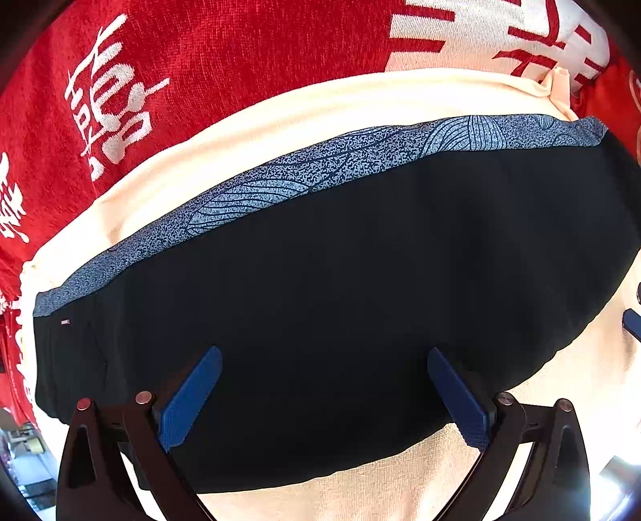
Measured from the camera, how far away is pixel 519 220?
5.25 inches

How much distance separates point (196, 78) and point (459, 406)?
327 mm

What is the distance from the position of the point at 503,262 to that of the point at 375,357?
0.342 ft

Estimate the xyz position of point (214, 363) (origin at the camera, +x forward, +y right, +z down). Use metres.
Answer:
(0.110, -0.054, 0.046)

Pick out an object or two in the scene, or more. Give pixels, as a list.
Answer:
- blue patterned waistband (283, 182)

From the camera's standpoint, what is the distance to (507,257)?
12.9 cm

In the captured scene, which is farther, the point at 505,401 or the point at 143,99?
the point at 143,99

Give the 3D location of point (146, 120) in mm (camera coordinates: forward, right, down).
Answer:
(199, -212, -185)

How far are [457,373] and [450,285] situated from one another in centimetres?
6.6

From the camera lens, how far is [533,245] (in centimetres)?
12.7

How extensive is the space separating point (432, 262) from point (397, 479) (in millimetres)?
148

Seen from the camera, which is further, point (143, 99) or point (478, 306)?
point (143, 99)

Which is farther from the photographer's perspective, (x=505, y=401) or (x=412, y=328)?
(x=412, y=328)

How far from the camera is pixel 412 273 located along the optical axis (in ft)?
0.457

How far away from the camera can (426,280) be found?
0.137 m

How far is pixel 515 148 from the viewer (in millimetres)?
149

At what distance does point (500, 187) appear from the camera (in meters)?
0.142

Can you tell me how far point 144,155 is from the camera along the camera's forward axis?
239 millimetres
